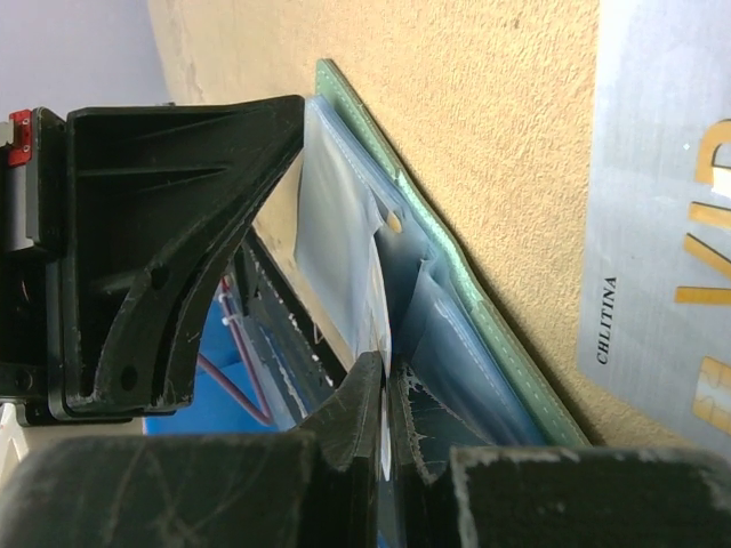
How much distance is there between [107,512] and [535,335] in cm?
9.1

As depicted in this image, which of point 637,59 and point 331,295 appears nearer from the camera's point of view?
point 637,59

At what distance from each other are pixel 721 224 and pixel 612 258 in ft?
0.062

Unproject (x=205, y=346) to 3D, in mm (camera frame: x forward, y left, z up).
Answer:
(599, 190, -86)

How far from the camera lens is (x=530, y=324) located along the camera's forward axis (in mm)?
106

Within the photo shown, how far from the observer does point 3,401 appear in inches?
5.62

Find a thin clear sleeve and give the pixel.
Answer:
[340,228]

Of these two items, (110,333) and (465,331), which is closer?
(465,331)

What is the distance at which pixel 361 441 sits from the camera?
0.079 metres

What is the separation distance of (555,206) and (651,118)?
0.025m

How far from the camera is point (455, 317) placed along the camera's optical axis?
0.406ft

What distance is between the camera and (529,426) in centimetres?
10.8

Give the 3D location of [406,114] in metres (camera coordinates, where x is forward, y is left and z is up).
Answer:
(0.129, -0.011, 0.041)

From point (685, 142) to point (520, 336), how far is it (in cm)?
5.7

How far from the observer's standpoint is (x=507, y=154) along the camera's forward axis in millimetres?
98

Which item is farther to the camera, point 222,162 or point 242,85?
point 242,85

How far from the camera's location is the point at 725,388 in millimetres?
68

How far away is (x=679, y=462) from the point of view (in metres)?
0.031
